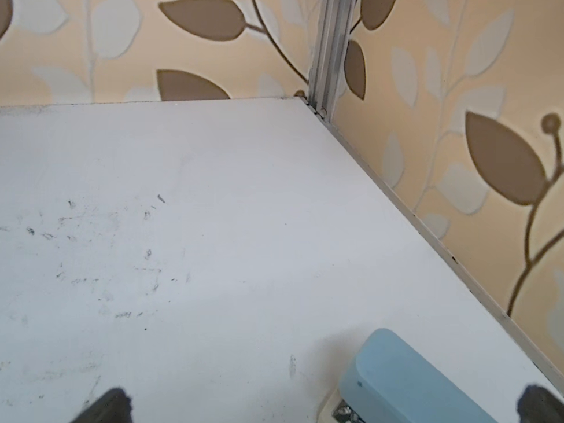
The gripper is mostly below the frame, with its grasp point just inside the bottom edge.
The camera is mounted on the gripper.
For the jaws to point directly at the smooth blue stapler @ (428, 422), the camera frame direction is down.
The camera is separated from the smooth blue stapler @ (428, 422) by 17.6 centimetres.
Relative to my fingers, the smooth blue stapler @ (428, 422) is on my right.
